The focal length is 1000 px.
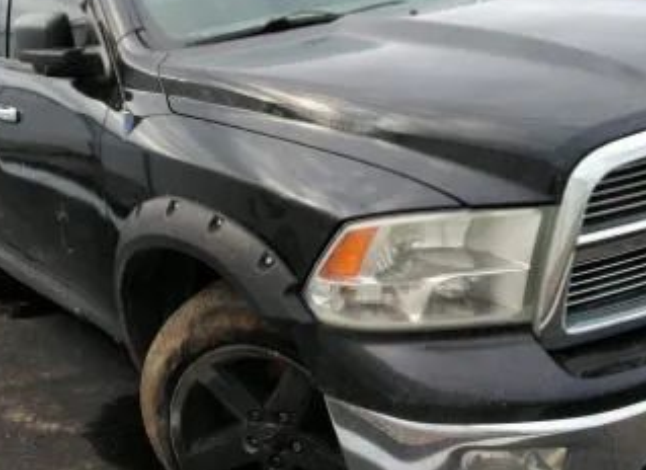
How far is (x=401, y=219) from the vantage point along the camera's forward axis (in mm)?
2125

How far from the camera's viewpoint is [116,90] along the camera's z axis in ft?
9.97

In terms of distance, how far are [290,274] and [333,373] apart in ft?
0.83

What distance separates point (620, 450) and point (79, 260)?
202cm

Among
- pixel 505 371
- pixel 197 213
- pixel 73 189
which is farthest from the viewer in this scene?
pixel 73 189

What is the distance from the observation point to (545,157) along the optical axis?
81.2 inches

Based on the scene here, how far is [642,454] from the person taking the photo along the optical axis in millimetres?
2063

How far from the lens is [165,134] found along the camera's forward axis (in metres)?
2.78

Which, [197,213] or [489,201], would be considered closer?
[489,201]

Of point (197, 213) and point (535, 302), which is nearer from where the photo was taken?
point (535, 302)

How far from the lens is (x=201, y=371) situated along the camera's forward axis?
2.67 metres

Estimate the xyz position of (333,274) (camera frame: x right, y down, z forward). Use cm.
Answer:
(2, 9, 219)

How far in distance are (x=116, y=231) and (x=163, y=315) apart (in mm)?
290

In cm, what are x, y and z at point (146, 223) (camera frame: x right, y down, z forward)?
(-49, -3, 277)

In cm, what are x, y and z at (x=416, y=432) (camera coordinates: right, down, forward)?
(19, 41, 207)

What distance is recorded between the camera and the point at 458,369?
6.73 feet

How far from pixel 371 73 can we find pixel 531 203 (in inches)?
24.7

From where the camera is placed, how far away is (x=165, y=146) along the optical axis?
2755 mm

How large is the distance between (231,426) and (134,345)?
56 cm

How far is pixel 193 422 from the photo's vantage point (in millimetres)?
2782

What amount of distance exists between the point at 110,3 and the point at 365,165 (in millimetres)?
1329

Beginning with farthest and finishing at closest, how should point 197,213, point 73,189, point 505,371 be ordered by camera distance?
1. point 73,189
2. point 197,213
3. point 505,371

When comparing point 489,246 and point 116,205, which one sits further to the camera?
point 116,205
